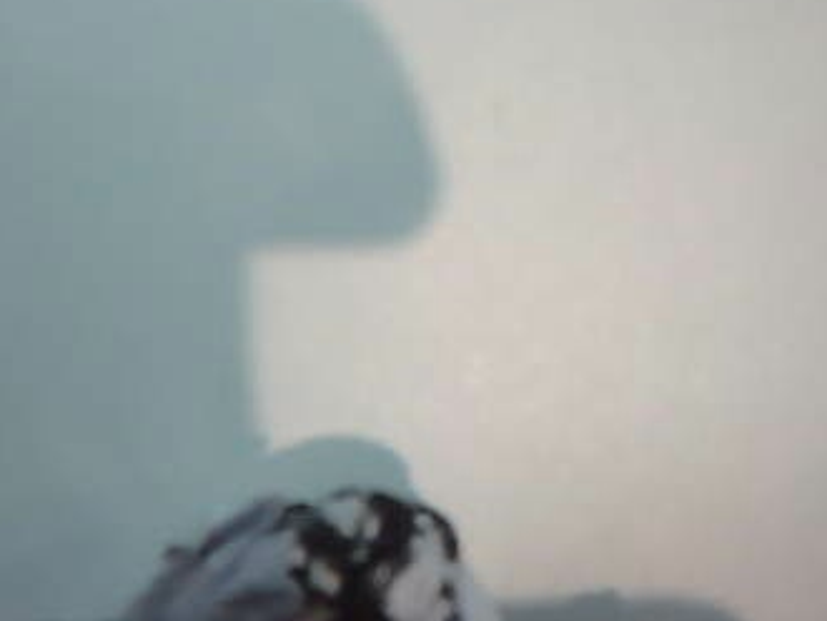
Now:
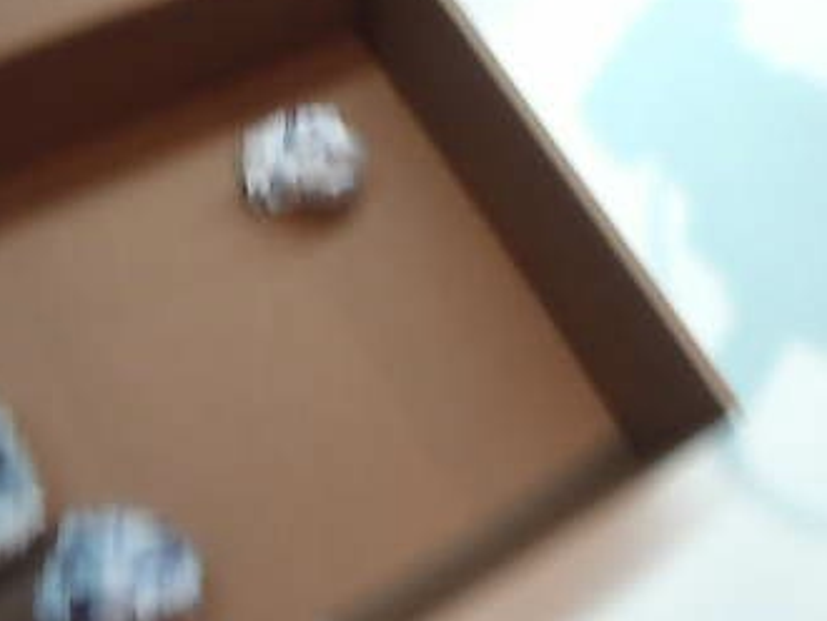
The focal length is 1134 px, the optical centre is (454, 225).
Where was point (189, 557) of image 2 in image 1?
out of view
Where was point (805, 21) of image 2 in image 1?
out of view
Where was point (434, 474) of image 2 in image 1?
out of view
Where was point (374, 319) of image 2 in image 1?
out of view
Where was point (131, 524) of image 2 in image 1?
out of view
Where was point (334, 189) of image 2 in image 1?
out of view
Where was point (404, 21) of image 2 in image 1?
out of view
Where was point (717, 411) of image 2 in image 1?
out of view
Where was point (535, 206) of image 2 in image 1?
out of view
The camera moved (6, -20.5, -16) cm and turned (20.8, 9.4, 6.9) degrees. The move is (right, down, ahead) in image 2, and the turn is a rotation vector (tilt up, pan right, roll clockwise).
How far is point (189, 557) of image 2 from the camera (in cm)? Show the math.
Same point in image 1: out of view, so can't triangulate
Estimated depth ≈ 30.3 cm
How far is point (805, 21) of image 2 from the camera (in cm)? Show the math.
Same point in image 1: out of view, so can't triangulate
Estimated depth ≈ 45.1 cm
